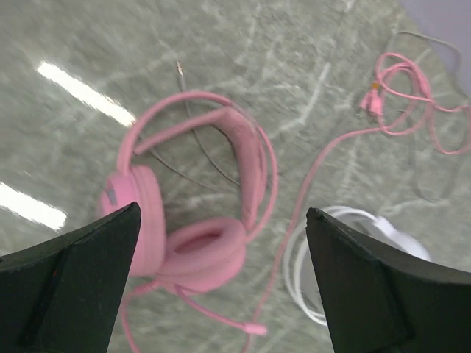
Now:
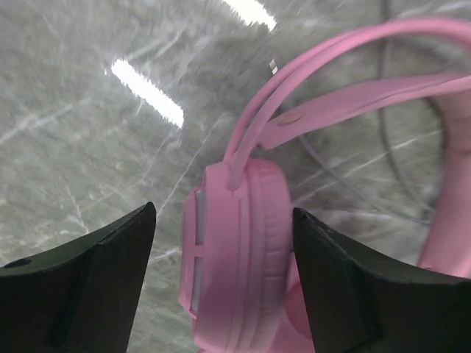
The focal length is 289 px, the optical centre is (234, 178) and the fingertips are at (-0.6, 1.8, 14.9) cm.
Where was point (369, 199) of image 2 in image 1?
[208, 186]
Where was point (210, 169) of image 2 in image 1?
[110, 176]
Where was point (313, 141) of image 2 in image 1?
[166, 159]
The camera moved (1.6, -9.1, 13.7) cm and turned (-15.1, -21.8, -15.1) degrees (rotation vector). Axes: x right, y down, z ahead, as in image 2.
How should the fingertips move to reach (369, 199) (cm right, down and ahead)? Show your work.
Same point in image 1: (208, 186)
Lens distortion: small
With the camera's turn undone = (208, 186) rotated by (15.1, 21.8, 15.1) degrees = (330, 115)
Disparity in y = 115 − 199 = -84 px
Pixels from centre = 115 − 178 = -63 px
Depth = (focal length × move down − pixels from centre × move ahead) / disparity = (289 × (-9.1) − (-63) × 13.7) / (-84) = (-2629.9 − (-863.1)) / (-84) = -1766.8 / (-84) = 21.0 cm
Right of the camera = (x − centre x) × depth / focal length = (369 − 234) × 21.0 / 289 = 9.8 cm
Down from the camera = (y − centre y) × depth / focal length = (199 − 178) × 21.0 / 289 = 1.5 cm
From the fingertips = (right, down, depth) − fingertips = (9.8, 1.5, 21.0) − (-0.6, 1.8, 14.9) = (10.4, -0.3, 6.1) cm
Between the fingers? no
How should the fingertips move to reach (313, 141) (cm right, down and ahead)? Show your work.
Same point in image 1: (166, 159)
Lens distortion: small
With the camera's turn undone = (166, 159) rotated by (15.1, 21.8, 15.1) degrees = (294, 77)
Disparity in y = 77 − 141 = -64 px
Pixels from centre = 77 − 178 = -101 px
Depth = (focal length × move down − pixels from centre × move ahead) / disparity = (289 × (-9.1) − (-101) × 13.7) / (-64) = (-2629.9 − (-1383.7)) / (-64) = -1246.2 / (-64) = 19.5 cm
Right of the camera = (x − centre x) × depth / focal length = (313 − 234) × 19.5 / 289 = 5.3 cm
Down from the camera = (y − centre y) × depth / focal length = (141 − 178) × 19.5 / 289 = -2.5 cm
From the fingertips = (right, down, depth) − fingertips = (5.3, -2.5, 19.5) − (-0.6, 1.8, 14.9) = (5.9, -4.3, 4.6) cm
Between the fingers? no
